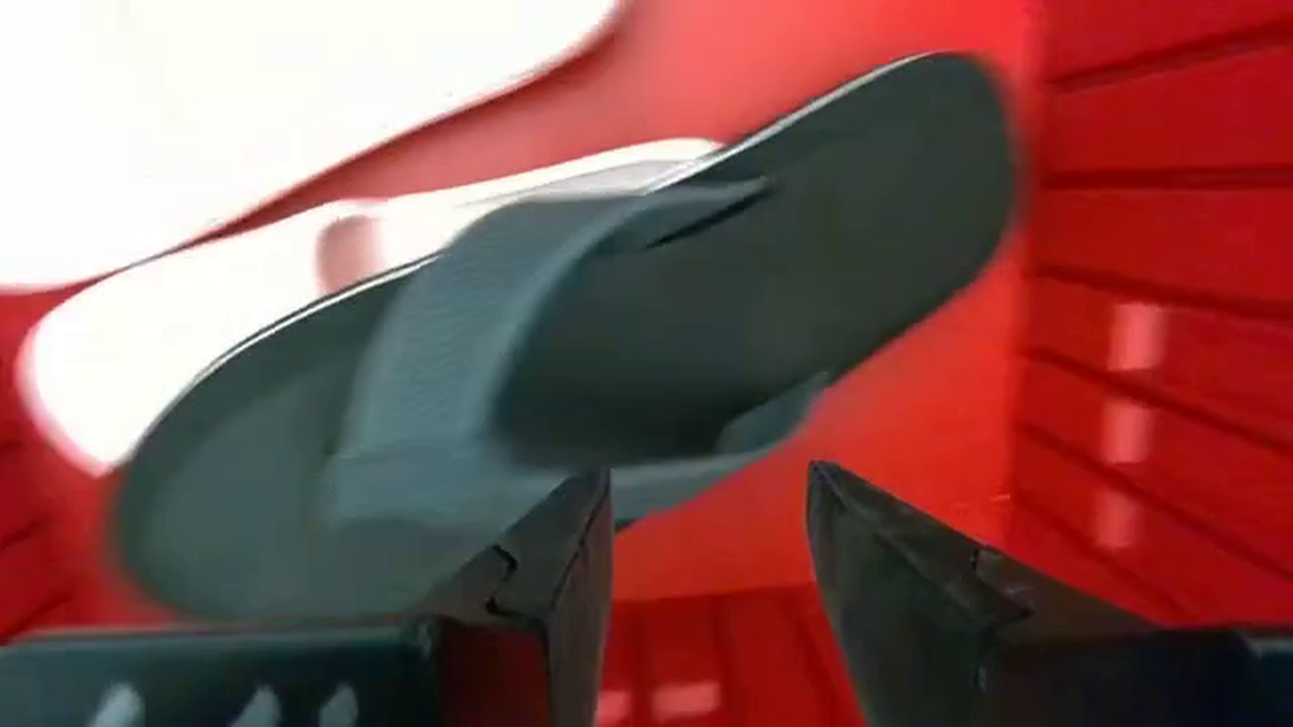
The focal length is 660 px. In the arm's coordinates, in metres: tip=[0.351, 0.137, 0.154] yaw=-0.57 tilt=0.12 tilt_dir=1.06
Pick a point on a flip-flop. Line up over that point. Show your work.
Flip-flop: at (605, 303)
Spot straight below the gripper: (685, 350)
Offset right in the image ≈ -0.026 m
Offset up in the image ≈ 0.017 m
Image right, in the arm's axes = (cos(yaw), sin(yaw)) = (cos(-0.57), sin(-0.57)) = (0.842, -0.540)
Image up, in the arm's axes = (-sin(yaw), cos(yaw)) = (0.540, 0.842)
Move = offset right × image right + offset up × image up = -0.026 × (0.842, -0.540) + 0.017 × (0.540, 0.842) = (-0.013, 0.028) m
Target = tip + move = (0.351, 0.137) + (-0.013, 0.028) = (0.338, 0.165) m
Length of the move = √((-0.013)² + 0.028²) = 0.031 m
Lined up to begin with (within 0.02 m)? 0.031 ≥ 0.02, so no
